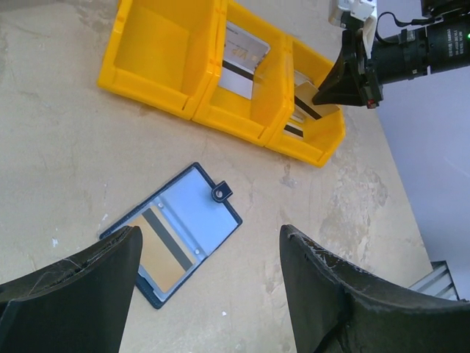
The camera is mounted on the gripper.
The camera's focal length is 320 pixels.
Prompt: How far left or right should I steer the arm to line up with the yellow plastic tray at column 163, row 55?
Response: Around 8.0 centimetres to the left.

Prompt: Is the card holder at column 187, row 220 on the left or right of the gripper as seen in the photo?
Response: For the card holder, it's left.

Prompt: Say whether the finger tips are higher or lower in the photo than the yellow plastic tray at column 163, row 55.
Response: The finger tips are lower in the photo.

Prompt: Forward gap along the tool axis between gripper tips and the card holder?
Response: Approx. 14.3 centimetres.

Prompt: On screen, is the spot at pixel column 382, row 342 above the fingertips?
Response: No.

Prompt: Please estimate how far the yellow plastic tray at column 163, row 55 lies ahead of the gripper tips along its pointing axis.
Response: Something like 34.6 centimetres.

